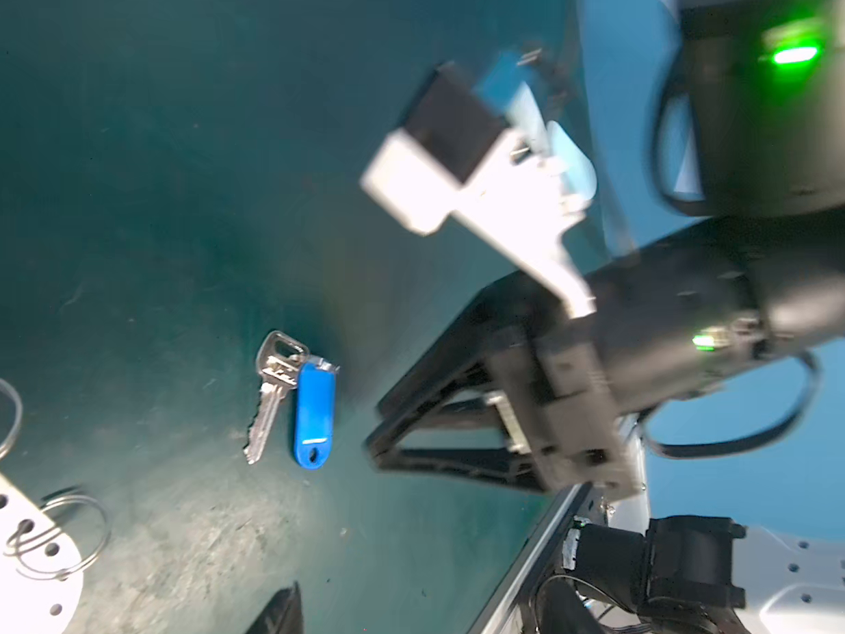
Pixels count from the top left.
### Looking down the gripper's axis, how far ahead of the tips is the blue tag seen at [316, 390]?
11.9 cm.

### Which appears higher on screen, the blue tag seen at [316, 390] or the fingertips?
The blue tag seen at [316, 390].

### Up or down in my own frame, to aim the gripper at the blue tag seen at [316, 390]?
Down.

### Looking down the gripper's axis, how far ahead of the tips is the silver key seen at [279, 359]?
11.7 cm.

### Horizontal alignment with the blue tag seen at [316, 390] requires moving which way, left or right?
Left.

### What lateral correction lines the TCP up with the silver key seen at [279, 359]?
Left: 6.1 cm.

